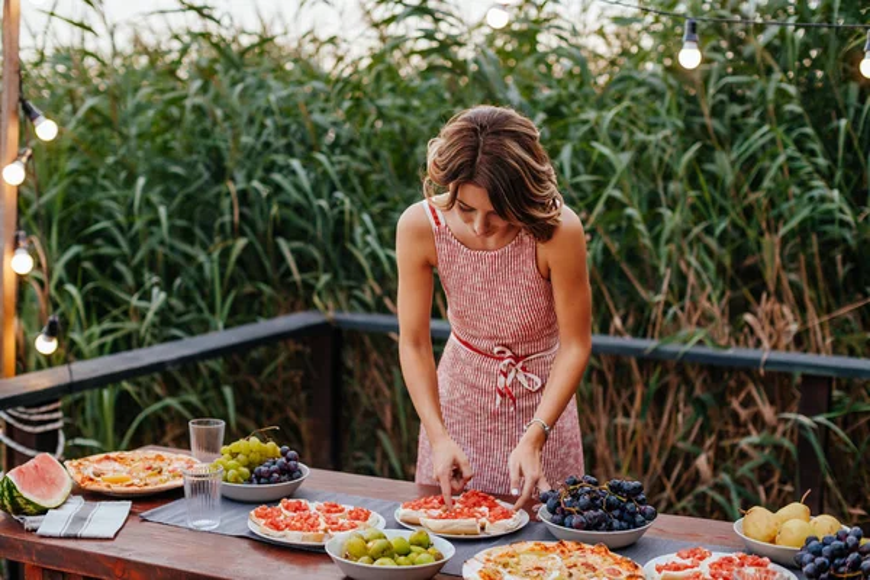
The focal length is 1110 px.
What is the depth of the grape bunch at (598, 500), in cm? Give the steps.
Endpoints: (540, 501), (655, 508)
True span ≈ 22.7 cm
Apparent span = sqrt((655 - 540)^2 + (508 - 501)^2) = 115 px
Distance from the camera = focal length * true span / apparent span = 1110 * 22.7 / 115 = 219.1 cm
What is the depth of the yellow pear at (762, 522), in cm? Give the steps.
Endpoints: (760, 506), (760, 541)
True span ≈ 6.8 cm
Apparent span = 541 - 506 = 35 px
Distance from the camera = focal length * true span / apparent span = 1110 * 6.8 / 35 = 215.7 cm
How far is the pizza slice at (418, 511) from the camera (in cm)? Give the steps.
Endpoints: (395, 517), (444, 503)
True span ≈ 10.4 cm
Apparent span = sqrt((444 - 395)^2 + (517 - 503)^2) = 51 px
Distance from the camera = focal length * true span / apparent span = 1110 * 10.4 / 51 = 226.4 cm
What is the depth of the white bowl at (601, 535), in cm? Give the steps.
Endpoints: (537, 517), (645, 533)
True span ≈ 21.4 cm
Apparent span = sqrt((645 - 537)^2 + (533 - 517)^2) = 109 px
Distance from the camera = focal length * true span / apparent span = 1110 * 21.4 / 109 = 217.9 cm
